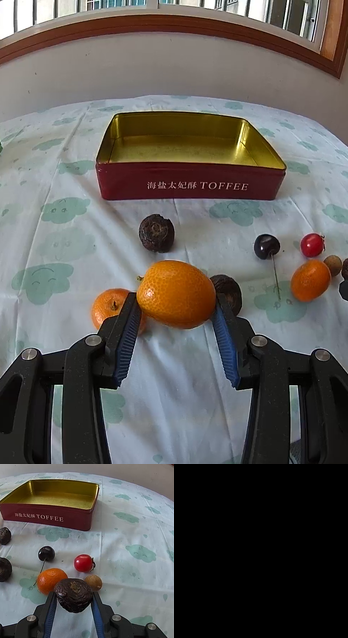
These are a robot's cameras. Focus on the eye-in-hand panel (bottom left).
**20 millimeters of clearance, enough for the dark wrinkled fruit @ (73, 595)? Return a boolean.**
false

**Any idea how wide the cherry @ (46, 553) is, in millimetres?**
~28 millimeters

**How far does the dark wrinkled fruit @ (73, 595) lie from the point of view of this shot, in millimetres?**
~106 millimeters

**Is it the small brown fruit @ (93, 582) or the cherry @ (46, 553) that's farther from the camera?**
the cherry

